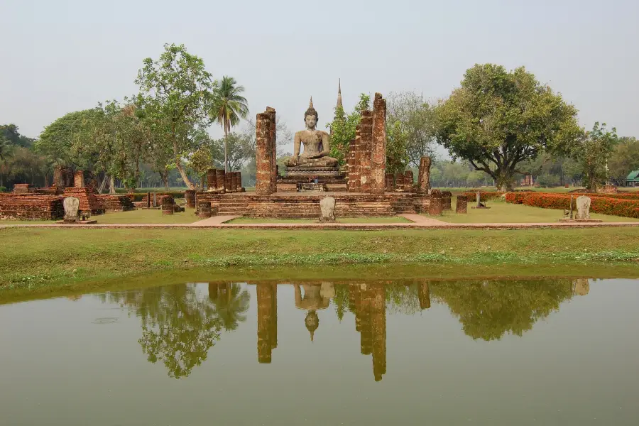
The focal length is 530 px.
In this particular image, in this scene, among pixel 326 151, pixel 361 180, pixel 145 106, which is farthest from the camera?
pixel 145 106

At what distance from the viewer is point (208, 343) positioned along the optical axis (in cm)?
709

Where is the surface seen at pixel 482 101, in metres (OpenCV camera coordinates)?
(13.04, -8.95, 42.16)

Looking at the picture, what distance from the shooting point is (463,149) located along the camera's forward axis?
148 feet

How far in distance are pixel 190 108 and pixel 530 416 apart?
36372mm

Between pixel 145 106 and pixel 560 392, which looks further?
pixel 145 106

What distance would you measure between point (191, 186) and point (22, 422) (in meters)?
35.4

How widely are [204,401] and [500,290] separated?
6464 mm

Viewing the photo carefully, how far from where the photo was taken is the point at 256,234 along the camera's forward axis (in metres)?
14.6

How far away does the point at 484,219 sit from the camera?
1969cm

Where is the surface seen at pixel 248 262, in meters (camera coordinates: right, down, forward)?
(-1.68, 1.16, 12.40)

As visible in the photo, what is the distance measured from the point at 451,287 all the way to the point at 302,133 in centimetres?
2106

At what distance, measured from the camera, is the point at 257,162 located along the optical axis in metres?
22.2

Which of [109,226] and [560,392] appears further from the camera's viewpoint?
[109,226]

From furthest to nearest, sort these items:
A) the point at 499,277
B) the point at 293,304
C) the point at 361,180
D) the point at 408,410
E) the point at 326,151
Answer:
the point at 326,151 > the point at 361,180 > the point at 499,277 > the point at 293,304 > the point at 408,410

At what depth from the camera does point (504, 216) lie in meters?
21.2

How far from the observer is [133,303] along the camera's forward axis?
916 cm

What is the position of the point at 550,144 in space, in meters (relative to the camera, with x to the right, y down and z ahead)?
(18.02, -5.34, 41.06)

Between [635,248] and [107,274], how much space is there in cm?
1279

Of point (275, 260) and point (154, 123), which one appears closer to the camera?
point (275, 260)

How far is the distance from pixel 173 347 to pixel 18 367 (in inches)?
70.7

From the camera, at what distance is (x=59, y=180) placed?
2936cm

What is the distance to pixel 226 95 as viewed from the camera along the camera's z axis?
1935 inches
